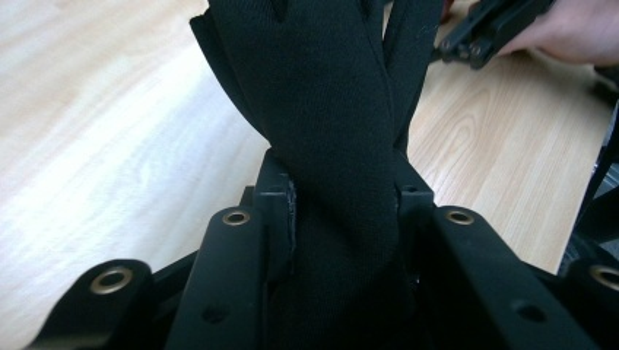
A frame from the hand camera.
In this image, the depth of the glove located at [329, 110] is roughly 3.4 in.
A straight line from the glove located at [329, 110] to the spot at [368, 99] would be 0.4 in long.
The camera is separated from the spot at [19, 239] by 7.1 in.
The spot at [224, 267] lies at a distance from the spot at [431, 295] of about 1.9 in.
